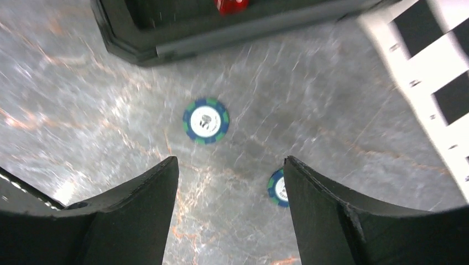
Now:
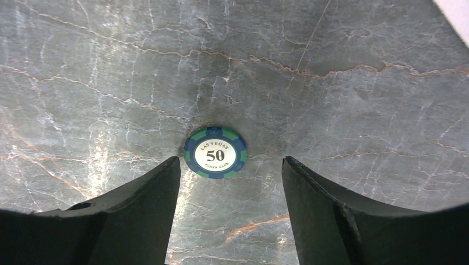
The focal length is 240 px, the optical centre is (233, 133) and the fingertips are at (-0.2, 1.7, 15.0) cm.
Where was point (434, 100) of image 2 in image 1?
[424, 185]
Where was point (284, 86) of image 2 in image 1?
[343, 152]
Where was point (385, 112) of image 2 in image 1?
[397, 185]
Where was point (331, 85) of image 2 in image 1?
[369, 159]
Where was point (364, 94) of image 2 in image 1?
[386, 170]
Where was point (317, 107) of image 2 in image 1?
[358, 171]
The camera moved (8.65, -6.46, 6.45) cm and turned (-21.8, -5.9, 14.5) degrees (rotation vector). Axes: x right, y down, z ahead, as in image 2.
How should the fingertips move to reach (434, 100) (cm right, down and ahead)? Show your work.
Same point in image 1: (424, 185)
Lens distortion: small
Corrected for the turn = (424, 185) rotated by (21.8, 5.9, -14.5) degrees = (471, 34)
Disparity in y = 34 - 100 = -66 px
Pixels from centre = 34 - 133 = -99 px
Depth = (focal length * move down - pixels from centre * move ahead) / disparity = (240 * (-6.46) - (-99) * 6.45) / (-66) = (-1550.4 - (-638.55)) / (-66) = -911.85 / (-66) = 13.8 cm
Right of the camera = (x - centre x) * depth / focal length = (434 - 233) * 13.8 / 240 = 11.6 cm
Down from the camera = (y - centre y) * depth / focal length = (100 - 133) * 13.8 / 240 = -1.9 cm
Offset = (right, down, depth) - fingertips = (11.6, -1.9, 13.8) - (-0.2, 1.7, 15.0) = (11.8, -3.6, -1.2) cm
If I closed now, would that point be between the fingertips? no
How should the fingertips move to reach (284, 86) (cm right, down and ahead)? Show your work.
Same point in image 1: (343, 152)
Lens distortion: small
Corrected for the turn = (343, 152) rotated by (21.8, 5.9, -14.5) degrees = (373, 21)
Disparity in x = 373 - 284 = 89 px
Pixels from centre = 373 - 233 = 140 px
Depth = (focal length * move right - pixels from centre * move ahead) / disparity = (240 * 8.65 - 140 * 6.45) / 89 = (2076 - 903) / 89 = 1173 / 89 = 13.2 cm
Right of the camera = (x - centre x) * depth / focal length = (284 - 233) * 13.2 / 240 = 2.8 cm
Down from the camera = (y - centre y) * depth / focal length = (86 - 133) * 13.2 / 240 = -2.6 cm
Offset = (right, down, depth) - fingertips = (2.8, -2.6, 13.2) - (-0.2, 1.7, 15.0) = (3.0, -4.3, -1.8) cm
If I closed now, would that point be between the fingertips? no
